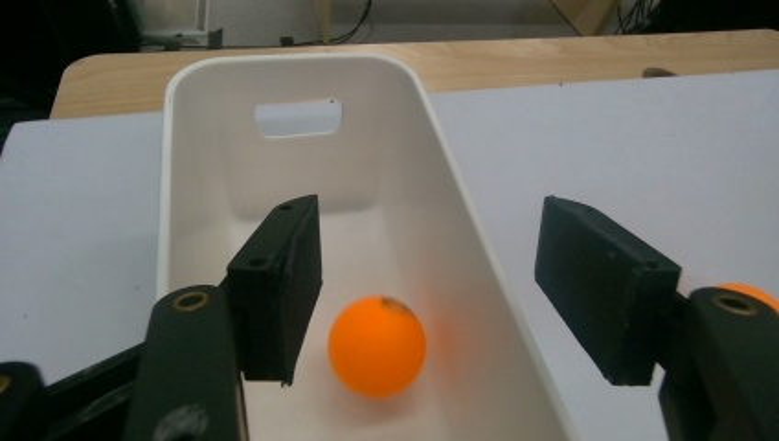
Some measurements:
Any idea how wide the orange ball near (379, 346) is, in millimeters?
41 millimeters
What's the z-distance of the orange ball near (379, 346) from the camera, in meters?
0.159 meters
